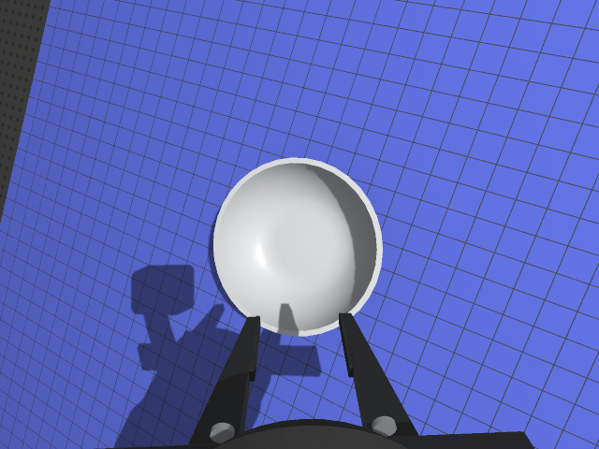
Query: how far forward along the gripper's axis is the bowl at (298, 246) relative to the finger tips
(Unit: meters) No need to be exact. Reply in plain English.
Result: Ignoring sideways offset, the bowl at (298, 246) is ahead of the fingertips along the approach axis by 0.09 meters.
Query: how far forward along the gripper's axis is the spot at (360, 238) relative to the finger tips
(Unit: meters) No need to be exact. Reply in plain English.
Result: Ignoring sideways offset, the spot at (360, 238) is ahead of the fingertips along the approach axis by 0.07 meters.
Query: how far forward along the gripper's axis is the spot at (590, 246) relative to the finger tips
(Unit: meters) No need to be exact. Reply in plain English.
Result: Ignoring sideways offset, the spot at (590, 246) is ahead of the fingertips along the approach axis by 0.05 meters.
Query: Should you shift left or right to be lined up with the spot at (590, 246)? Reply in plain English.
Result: To bring the tool in line with the spot at (590, 246), nudge it right.
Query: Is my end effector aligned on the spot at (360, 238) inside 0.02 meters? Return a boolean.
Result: false
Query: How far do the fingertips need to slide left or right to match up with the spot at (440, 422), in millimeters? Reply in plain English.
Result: Compared with the fingertips, the spot at (440, 422) sits off to the side by 82 millimeters right.
